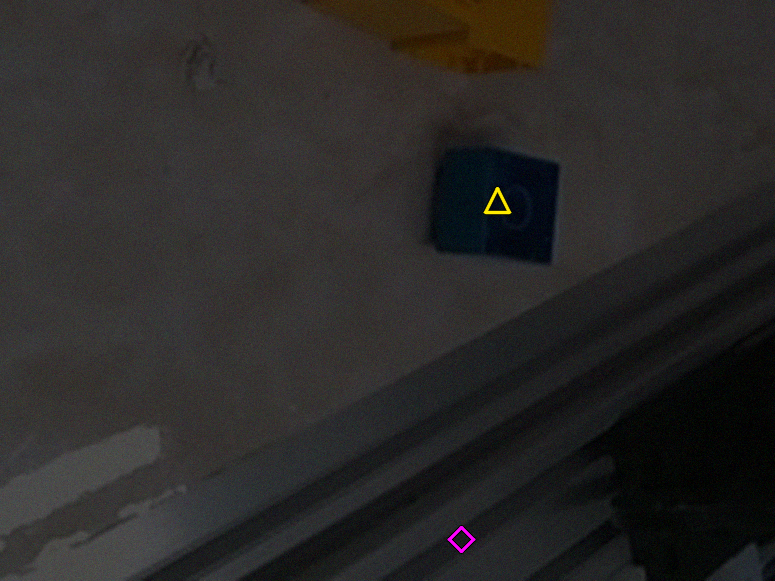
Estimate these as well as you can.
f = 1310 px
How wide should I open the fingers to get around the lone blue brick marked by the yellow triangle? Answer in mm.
39
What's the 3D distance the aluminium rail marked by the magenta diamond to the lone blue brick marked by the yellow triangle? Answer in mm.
107
